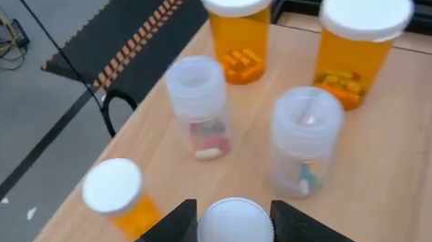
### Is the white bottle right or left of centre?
right

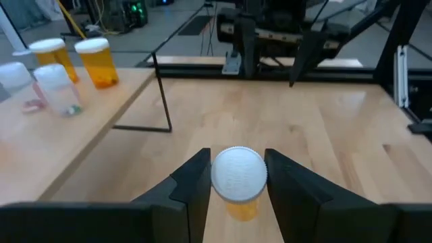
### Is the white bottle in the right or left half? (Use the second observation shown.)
left

